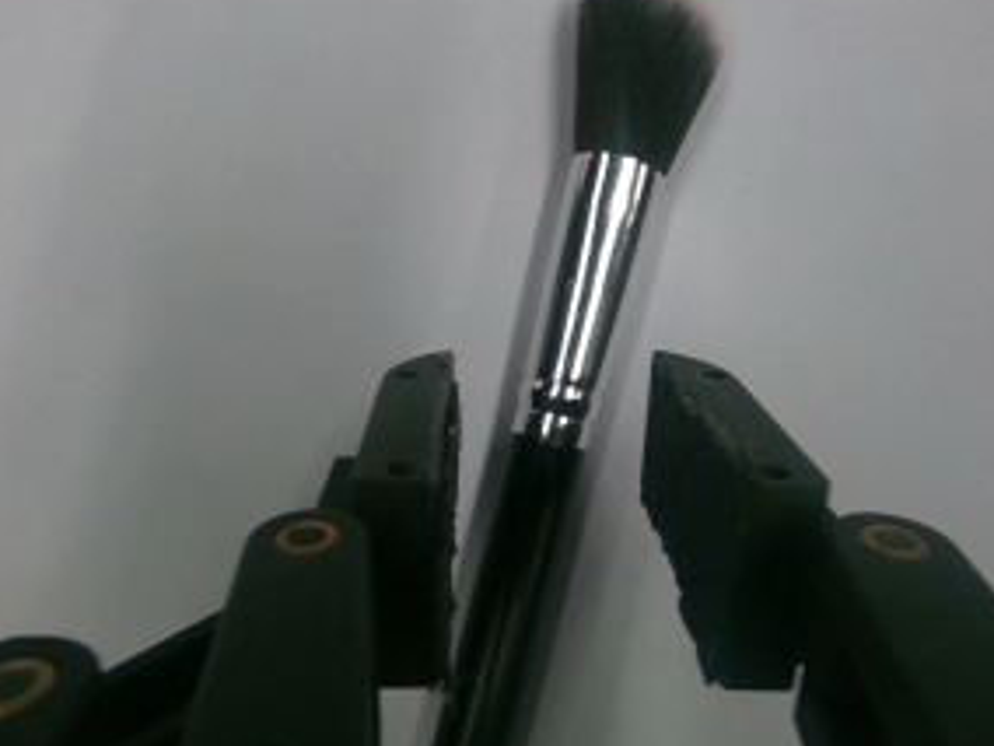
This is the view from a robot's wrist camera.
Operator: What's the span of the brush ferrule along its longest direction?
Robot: 4.8 centimeters
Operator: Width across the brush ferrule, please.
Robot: 1.1 centimeters
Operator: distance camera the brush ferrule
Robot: 12.5 centimeters
